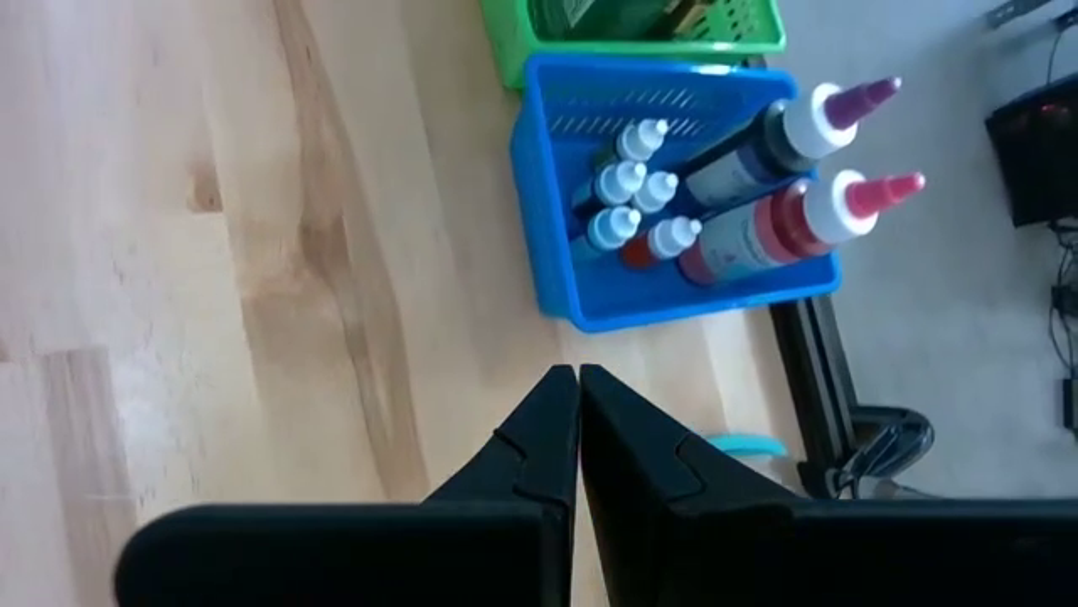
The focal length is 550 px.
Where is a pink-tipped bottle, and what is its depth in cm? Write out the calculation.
Pixel: (787, 228)
Edge pixels: (788, 189), (815, 254)
Apparent size = sqrt((815 - 788)^2 + (254 - 189)^2) = 70 px
Real size ≈ 3.0 cm
Depth = focal length * real size / apparent size = 550 * 3.0 / 70 = 23.6 cm
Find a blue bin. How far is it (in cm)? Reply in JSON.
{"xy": [590, 91], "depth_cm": 24.6}
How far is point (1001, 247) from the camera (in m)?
2.027
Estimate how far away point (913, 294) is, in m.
1.782
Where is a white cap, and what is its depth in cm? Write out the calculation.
Pixel: (671, 236)
Edge pixels: (649, 238), (696, 238)
Apparent size = 696 - 649 = 47 px
Real size ≈ 2.1 cm
Depth = focal length * real size / apparent size = 550 * 2.1 / 47 = 24.6 cm
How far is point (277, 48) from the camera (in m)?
0.233
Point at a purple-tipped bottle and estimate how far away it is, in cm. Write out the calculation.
Pixel: (802, 128)
Edge pixels: (687, 188), (900, 82)
Apparent size = sqrt((900 - 687)^2 + (188 - 82)^2) = 238 px
Real size ≈ 10.0 cm
Depth = focal length * real size / apparent size = 550 * 10.0 / 238 = 23.1 cm
